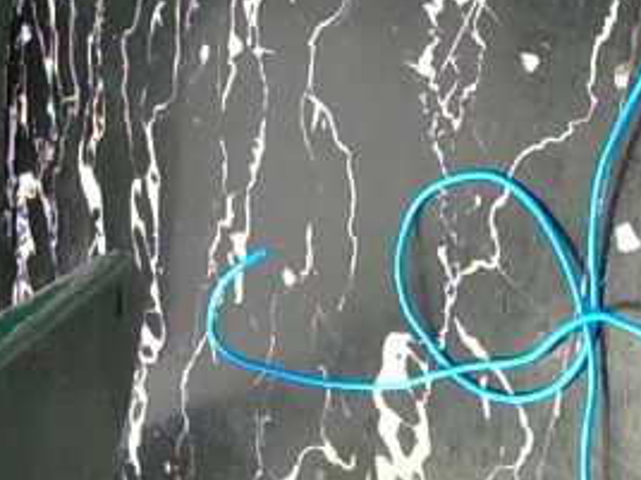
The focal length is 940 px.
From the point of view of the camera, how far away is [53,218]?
1.571 feet

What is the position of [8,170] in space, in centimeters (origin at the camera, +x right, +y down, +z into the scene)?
(-16.8, -3.8, 52.1)

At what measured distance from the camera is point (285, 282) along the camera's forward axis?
1.042 ft

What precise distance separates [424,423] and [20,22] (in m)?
0.33

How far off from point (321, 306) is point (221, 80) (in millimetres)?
92

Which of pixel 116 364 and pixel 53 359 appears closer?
pixel 53 359

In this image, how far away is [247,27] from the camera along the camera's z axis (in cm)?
31.8

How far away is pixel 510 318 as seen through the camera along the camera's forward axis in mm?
237

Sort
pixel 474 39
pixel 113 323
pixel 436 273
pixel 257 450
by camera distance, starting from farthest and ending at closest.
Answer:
pixel 257 450
pixel 436 273
pixel 474 39
pixel 113 323

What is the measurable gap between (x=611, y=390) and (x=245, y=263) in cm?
15.6

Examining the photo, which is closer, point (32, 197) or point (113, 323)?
point (113, 323)

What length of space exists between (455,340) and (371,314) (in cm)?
3.6

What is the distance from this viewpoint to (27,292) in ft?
1.70

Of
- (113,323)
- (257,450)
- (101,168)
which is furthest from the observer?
(101,168)

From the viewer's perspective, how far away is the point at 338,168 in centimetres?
28.7

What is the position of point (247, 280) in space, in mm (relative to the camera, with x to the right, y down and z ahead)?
(-25, 14, 337)

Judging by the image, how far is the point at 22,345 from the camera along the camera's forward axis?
0.11 metres

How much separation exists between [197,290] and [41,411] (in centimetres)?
25.6

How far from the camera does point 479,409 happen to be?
0.25 meters

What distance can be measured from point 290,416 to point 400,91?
12.5cm

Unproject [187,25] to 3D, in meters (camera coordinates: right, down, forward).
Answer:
(-0.049, -0.081, 0.351)

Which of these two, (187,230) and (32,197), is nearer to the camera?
(187,230)

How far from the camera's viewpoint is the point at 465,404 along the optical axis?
0.26 m
